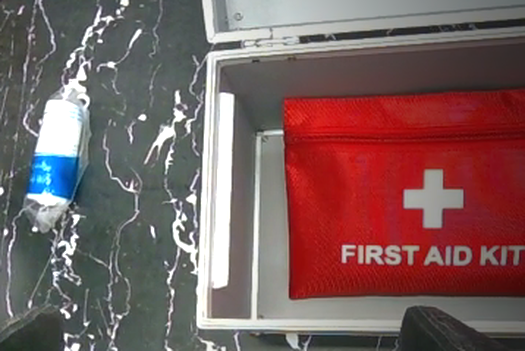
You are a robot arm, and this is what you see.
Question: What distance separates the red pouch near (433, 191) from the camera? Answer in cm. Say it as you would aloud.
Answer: Thirty-six centimetres.

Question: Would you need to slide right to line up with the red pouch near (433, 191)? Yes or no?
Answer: Yes.

